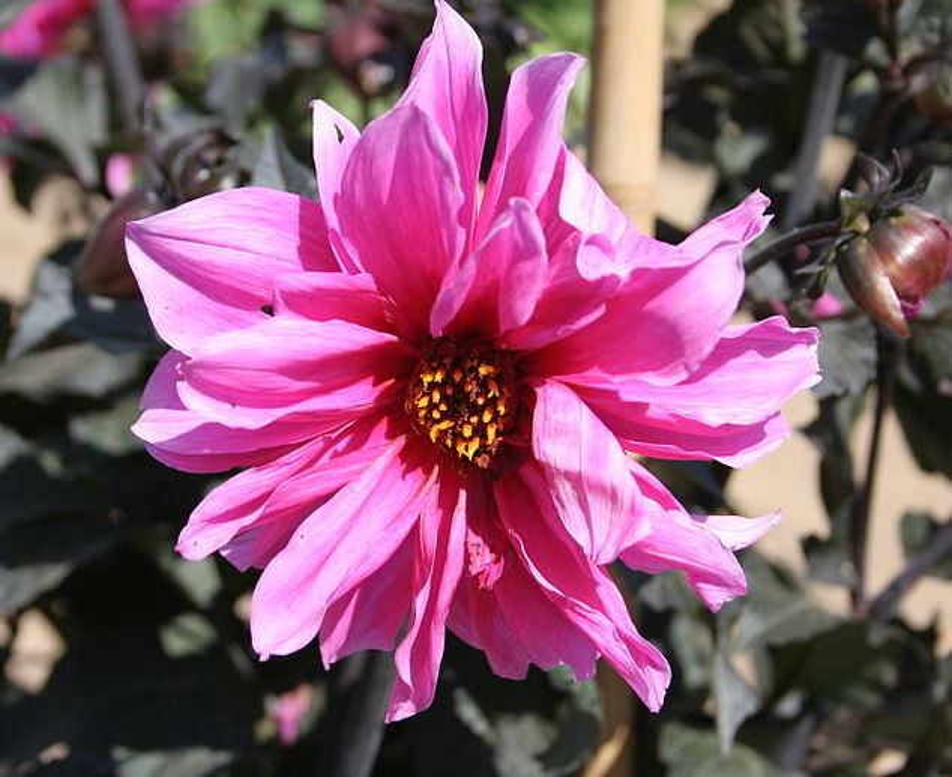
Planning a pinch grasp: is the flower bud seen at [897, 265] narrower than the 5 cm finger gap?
Yep
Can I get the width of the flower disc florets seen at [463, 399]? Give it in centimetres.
1.8 cm
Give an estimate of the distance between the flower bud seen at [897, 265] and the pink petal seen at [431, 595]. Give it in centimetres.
9.7 cm
